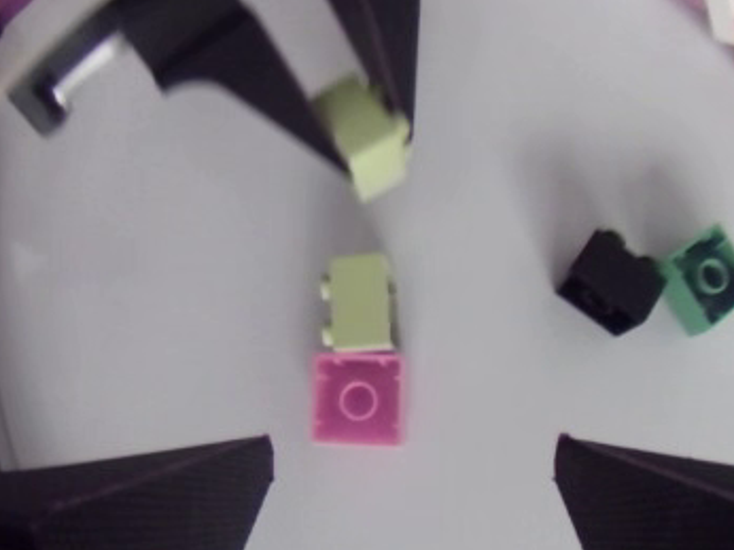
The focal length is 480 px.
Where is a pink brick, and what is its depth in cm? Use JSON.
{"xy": [357, 415], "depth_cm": 16.4}
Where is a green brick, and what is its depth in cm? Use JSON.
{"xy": [709, 283], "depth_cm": 16.4}
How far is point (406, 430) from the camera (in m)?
0.181
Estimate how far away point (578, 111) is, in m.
0.198
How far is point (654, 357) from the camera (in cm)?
17.7
